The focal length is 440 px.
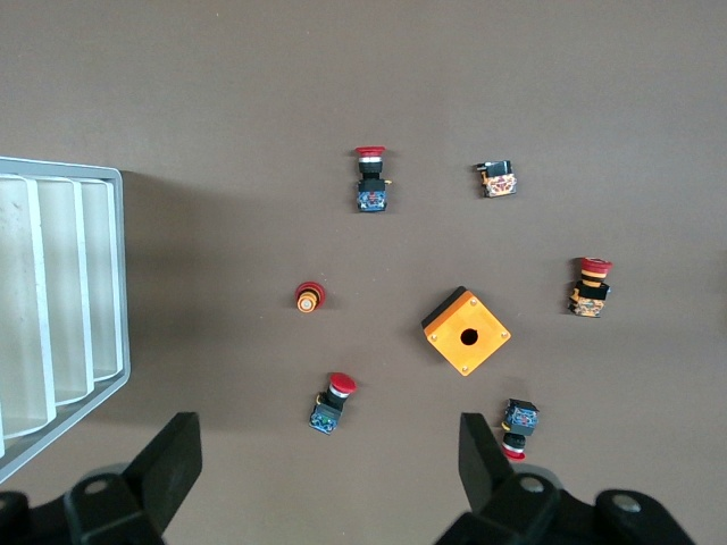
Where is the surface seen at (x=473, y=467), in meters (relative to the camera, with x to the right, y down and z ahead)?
(0.032, 0.057, 0.131)

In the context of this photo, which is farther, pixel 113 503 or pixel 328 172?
pixel 328 172

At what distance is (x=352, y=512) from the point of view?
65.4 cm

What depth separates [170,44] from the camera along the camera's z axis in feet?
1.731

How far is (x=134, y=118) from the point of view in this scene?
54.3 cm

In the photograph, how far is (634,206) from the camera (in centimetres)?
57.2

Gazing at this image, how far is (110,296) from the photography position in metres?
0.558

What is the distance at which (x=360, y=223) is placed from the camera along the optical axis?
57.1cm

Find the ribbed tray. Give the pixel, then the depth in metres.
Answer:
(68, 319), 0.487 metres

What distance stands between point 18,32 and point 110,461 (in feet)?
1.876

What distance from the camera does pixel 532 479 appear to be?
0.110 metres

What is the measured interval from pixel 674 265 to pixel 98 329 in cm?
75.4

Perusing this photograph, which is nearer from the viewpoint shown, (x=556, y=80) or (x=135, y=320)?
(x=556, y=80)

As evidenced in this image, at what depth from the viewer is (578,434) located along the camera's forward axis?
0.633m

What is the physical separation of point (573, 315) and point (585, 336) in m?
0.037

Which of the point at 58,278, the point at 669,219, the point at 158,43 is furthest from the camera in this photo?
the point at 669,219

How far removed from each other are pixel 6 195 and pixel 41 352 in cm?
15.6

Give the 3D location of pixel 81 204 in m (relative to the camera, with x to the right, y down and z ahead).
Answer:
(-0.316, -0.081, 0.483)
